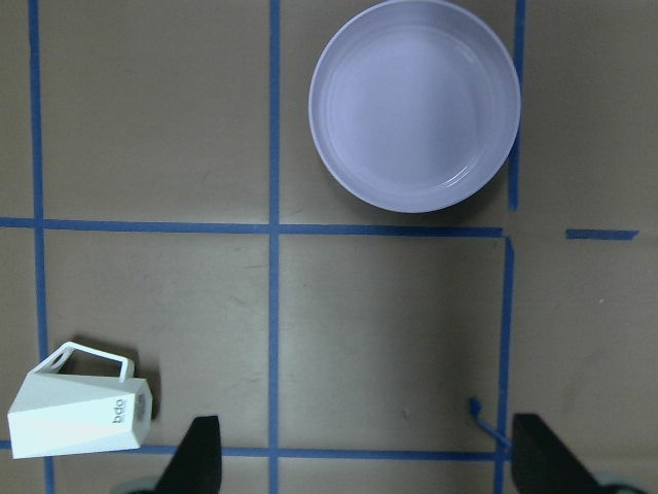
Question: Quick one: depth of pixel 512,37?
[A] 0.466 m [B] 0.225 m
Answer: [A]

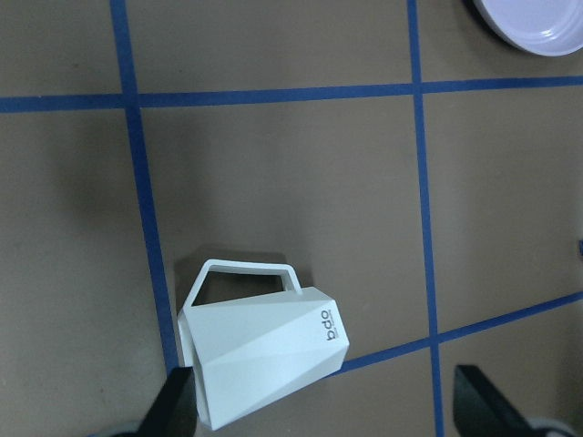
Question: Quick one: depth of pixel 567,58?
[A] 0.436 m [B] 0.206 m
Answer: [A]

